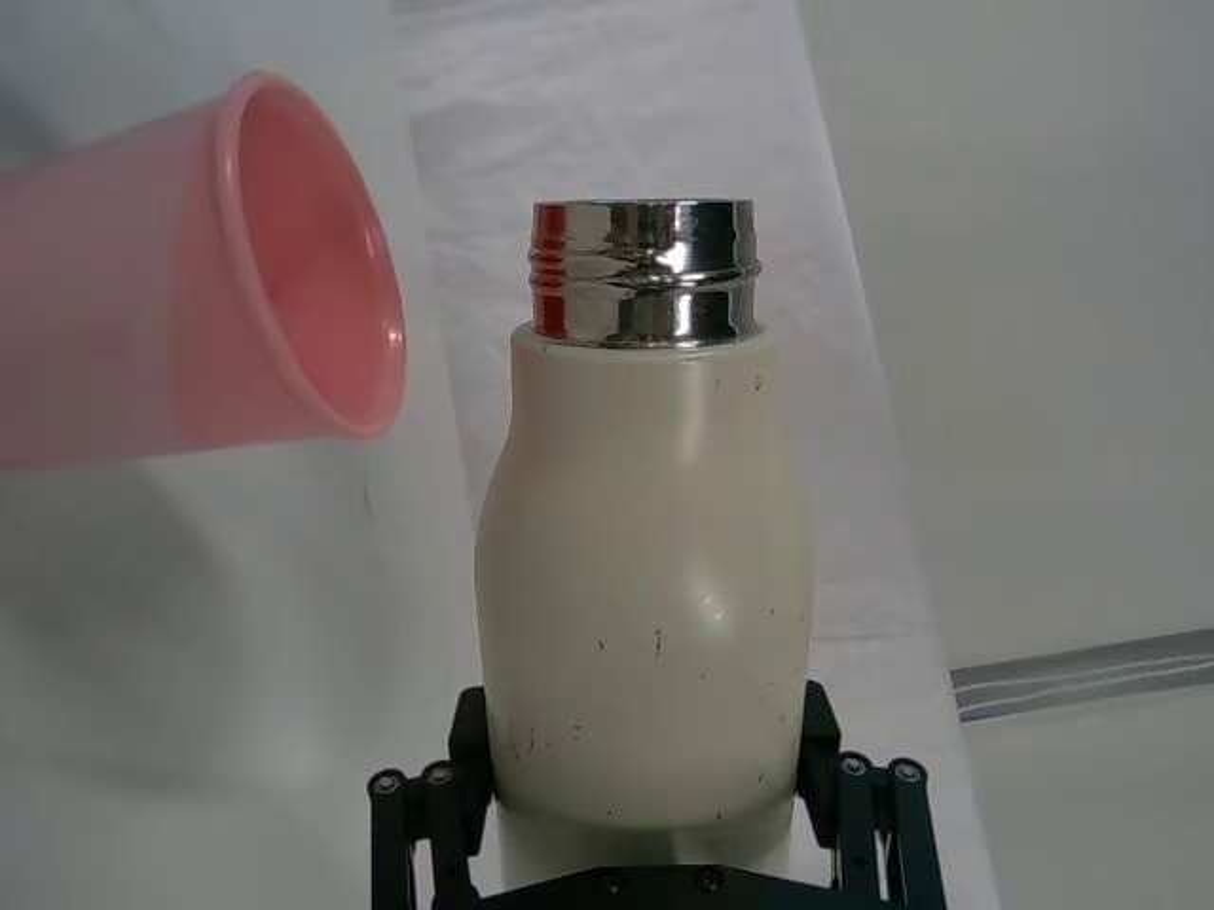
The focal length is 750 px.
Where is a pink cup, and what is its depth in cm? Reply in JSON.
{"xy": [211, 285], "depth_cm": 11.1}
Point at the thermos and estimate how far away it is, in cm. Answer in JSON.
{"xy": [645, 590], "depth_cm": 11.8}
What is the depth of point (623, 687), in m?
0.123
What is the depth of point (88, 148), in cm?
12.2
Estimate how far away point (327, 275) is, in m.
0.168
